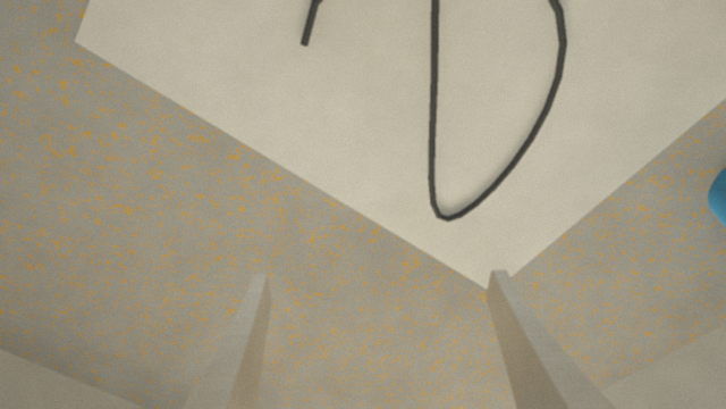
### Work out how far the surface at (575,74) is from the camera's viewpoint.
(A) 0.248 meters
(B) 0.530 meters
A

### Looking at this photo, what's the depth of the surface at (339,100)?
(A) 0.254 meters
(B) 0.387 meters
A

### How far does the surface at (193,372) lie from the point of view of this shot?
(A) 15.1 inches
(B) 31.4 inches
A

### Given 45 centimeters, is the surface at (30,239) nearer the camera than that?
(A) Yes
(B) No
A

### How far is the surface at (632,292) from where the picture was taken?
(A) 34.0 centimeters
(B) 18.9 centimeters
A

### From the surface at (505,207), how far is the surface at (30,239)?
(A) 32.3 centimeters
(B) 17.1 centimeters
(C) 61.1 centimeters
A

